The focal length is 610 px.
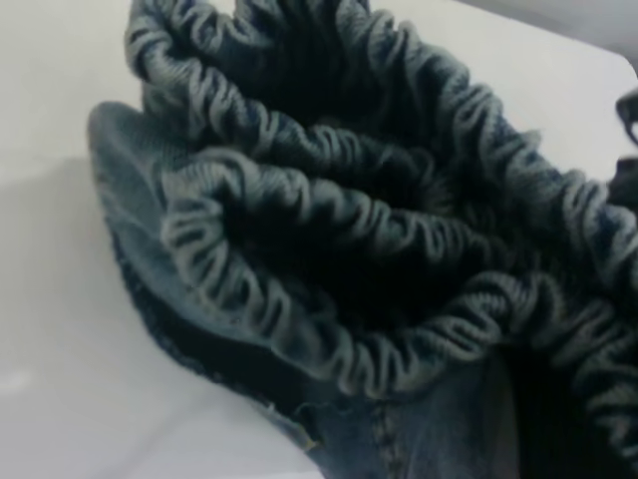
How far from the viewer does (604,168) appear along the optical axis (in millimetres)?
557

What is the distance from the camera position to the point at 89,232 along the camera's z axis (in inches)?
10.77

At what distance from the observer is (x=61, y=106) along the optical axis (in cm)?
28.2

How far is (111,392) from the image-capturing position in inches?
10.42

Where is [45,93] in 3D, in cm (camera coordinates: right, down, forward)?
(-12.8, -7.0, 28.1)

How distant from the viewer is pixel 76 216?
272 mm

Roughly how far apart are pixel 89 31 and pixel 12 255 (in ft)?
0.38

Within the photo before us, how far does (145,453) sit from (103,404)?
28mm

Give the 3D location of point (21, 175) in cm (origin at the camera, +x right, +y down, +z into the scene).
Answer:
(-13.1, -3.1, 26.5)

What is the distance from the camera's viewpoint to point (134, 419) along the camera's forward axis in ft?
0.88

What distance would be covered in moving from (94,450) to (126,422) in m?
0.02

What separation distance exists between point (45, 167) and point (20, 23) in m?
0.07

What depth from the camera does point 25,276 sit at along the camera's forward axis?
0.26m

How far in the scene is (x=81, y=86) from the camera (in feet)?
0.95

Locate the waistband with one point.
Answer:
(399,258)
